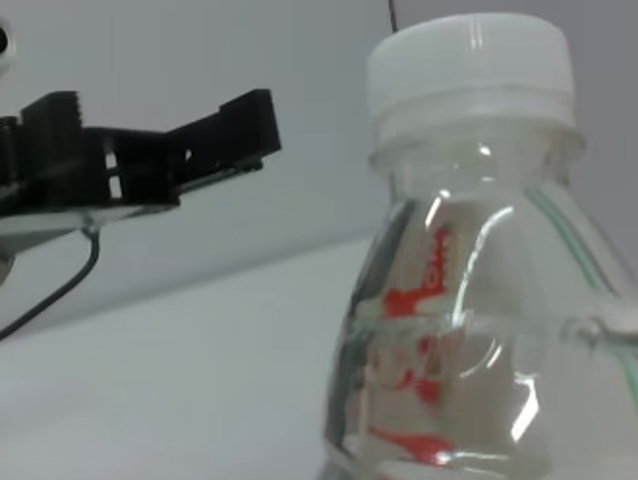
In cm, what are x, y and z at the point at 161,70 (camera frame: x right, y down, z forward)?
(-12.6, -13.5, 92.3)

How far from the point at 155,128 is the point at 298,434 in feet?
1.113

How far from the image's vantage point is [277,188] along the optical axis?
98.7 centimetres

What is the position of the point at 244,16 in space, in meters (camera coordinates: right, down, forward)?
(-0.060, -0.182, 0.943)

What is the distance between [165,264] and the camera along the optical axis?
3.140 ft

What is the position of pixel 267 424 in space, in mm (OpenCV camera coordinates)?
(-31, 109, 699)

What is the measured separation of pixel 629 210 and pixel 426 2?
258mm

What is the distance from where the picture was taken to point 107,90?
90.7 centimetres

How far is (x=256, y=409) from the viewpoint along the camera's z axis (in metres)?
0.722

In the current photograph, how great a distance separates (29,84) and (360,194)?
0.996 ft

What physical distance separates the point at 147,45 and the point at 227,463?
38.6cm

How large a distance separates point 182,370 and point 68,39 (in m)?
0.277

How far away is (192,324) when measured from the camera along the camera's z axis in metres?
0.876

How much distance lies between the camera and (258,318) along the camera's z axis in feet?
2.855

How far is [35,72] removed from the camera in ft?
2.893

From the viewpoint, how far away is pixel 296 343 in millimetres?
815

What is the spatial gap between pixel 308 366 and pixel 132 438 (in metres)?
0.129

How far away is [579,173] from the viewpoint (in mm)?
835
